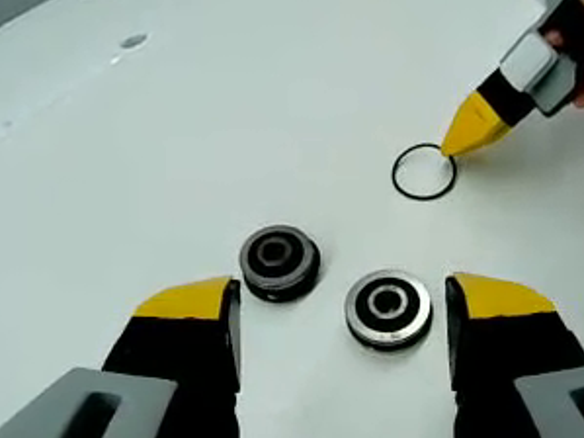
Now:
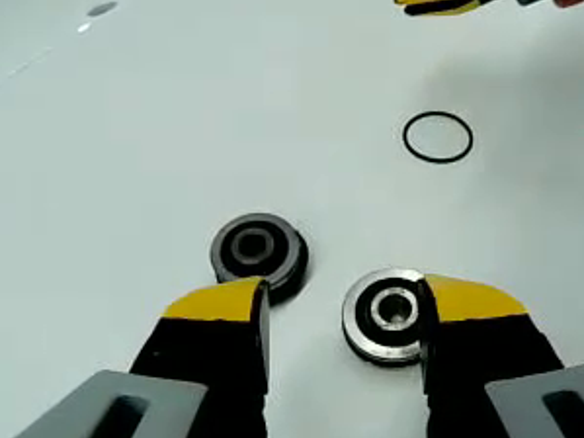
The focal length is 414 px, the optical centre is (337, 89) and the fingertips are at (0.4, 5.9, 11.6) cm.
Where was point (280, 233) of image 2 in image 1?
[296, 241]
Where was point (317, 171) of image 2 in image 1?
[329, 190]
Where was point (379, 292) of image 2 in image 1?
[375, 289]
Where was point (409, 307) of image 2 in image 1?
[399, 301]
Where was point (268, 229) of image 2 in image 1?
[287, 238]
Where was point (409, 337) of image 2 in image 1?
[400, 324]
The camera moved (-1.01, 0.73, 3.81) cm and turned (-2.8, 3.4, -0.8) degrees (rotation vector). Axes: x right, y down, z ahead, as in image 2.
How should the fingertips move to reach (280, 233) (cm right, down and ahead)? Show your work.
In image 1: (296, 241)
Lens distortion: too large to triangulate
Depth by eye ≈ 18.1 cm
Right of the camera ≈ -2.6 cm
Down from the camera ≈ 6.6 cm
Offset = (right, down, depth) - fingertips = (-2.6, 6.6, 18.1) - (0.4, 5.9, 11.6) = (-3.0, 0.7, 6.5) cm
Is that point where the fingertips would close? no
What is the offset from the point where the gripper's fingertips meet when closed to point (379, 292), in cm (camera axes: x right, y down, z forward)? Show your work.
In image 1: (375, 289)
Lens distortion: large, but it mostly cancels out here
With the camera's turn undone = (375, 289) rotated by (2.8, -3.4, 0.8) degrees = (347, 264)
Shift in x = 347 - 379 = -32 px
Pixels from centre = 347 - 337 = 10 px
Depth = (focal length * move right - pixels from centre * move ahead) / shift = (414 * (-1.01) - 10 * 3.81) / (-32) = (-418.14 - 38.1) / (-32) = -456.24 / (-32) = 14.3 cm
Right of the camera ≈ 1.6 cm
Down from the camera ≈ 7.7 cm
Offset = (right, down, depth) - fingertips = (1.6, 7.7, 14.3) - (0.4, 5.9, 11.6) = (1.2, 1.8, 2.7) cm
Is that point where the fingertips would close? no
